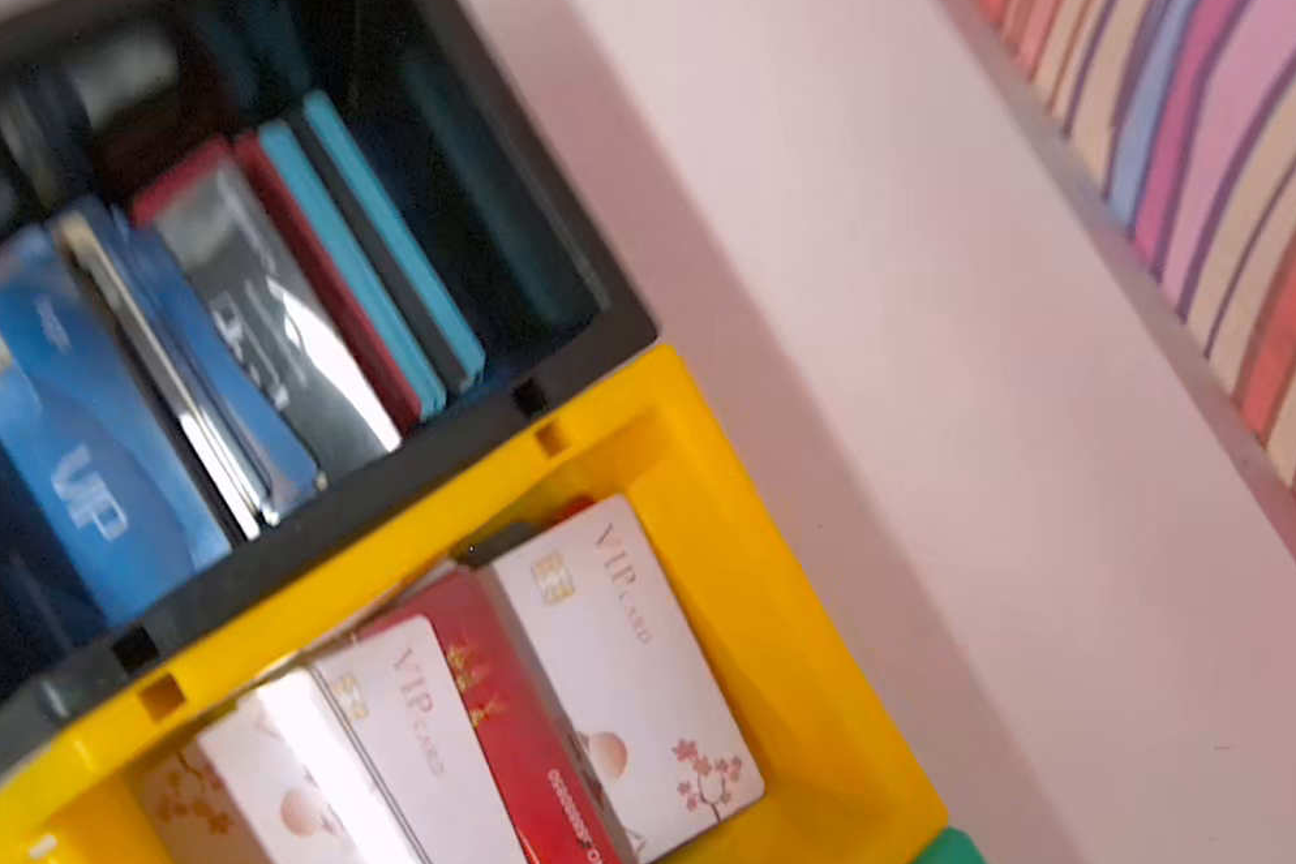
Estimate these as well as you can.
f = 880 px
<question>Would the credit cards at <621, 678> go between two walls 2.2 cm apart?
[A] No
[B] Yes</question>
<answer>[A]</answer>
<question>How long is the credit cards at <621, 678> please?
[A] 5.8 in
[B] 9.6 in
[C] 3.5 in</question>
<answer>[C]</answer>
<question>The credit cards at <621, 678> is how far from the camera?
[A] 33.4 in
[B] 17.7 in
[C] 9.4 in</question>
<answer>[C]</answer>
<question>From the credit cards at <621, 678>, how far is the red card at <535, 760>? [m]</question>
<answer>0.031 m</answer>
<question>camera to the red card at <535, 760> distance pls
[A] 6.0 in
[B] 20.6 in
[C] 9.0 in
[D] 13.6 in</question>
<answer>[C]</answer>
